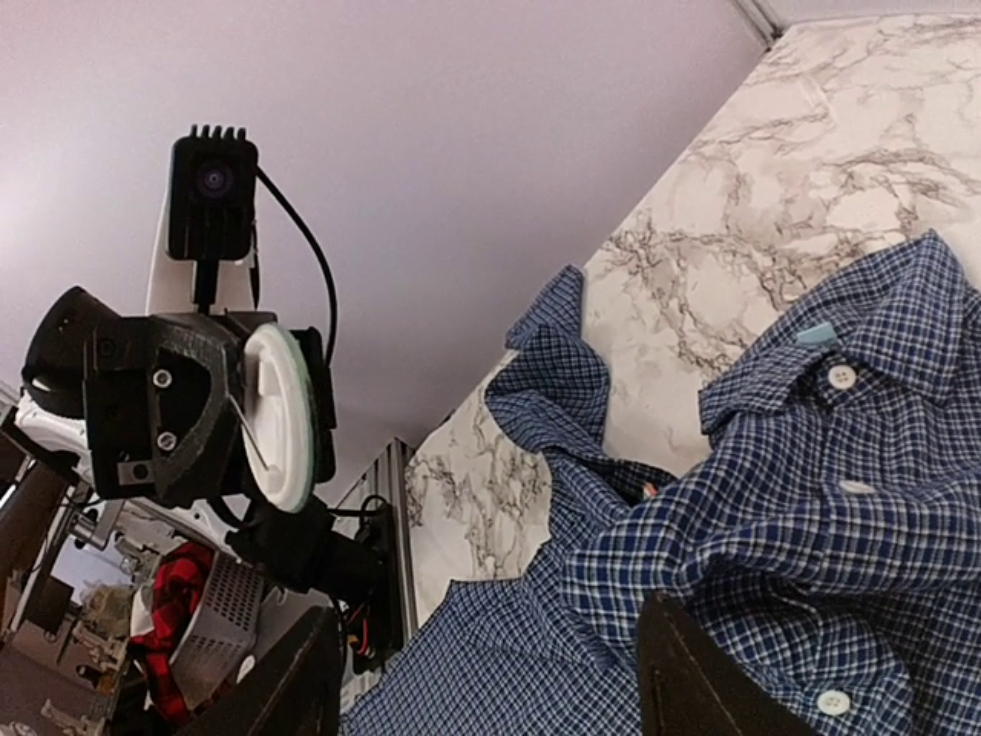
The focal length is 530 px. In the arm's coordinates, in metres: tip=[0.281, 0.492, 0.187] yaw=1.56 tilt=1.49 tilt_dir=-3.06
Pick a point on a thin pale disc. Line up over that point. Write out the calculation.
Thin pale disc: pixel (284, 416)
Going straight down, the gripper lands at: (786, 724)
Gap right in the picture: about -0.005 m
Gap up in the picture: about 0.030 m
Picture right, in the arm's axes = (cos(yaw), sin(yaw)) = (cos(1.56), sin(1.56)) = (0.011, 1.000)
Picture up, in the arm's axes = (-sin(yaw), cos(yaw)) = (-1.000, 0.011)
Move = gap right * picture right + gap up * picture up = -0.005 * (0.011, 1.000) + 0.030 * (-1.000, 0.011) = (-0.030, -0.005) m
Goal = tip + move = (0.281, 0.492) + (-0.030, -0.005) = (0.251, 0.487) m
Length of the move = sqrt((-0.030)^2 + (-0.005)^2) = 0.030 m
Already lined up (within 0.02 m)? 0.030 >= 0.02, so no
